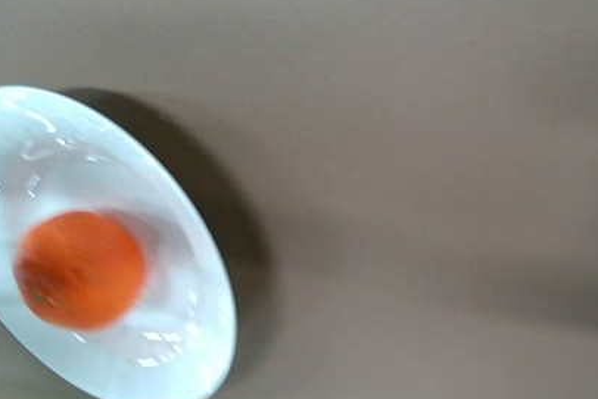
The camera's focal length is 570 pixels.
- grip width for the orange at pixel (80, 270) (inches): 2.8
- range to the orange at pixel (80, 270) (inches): 12.8
- the plate at pixel (181, 329)–the orange at pixel (80, 270) distance (inches): 2.8
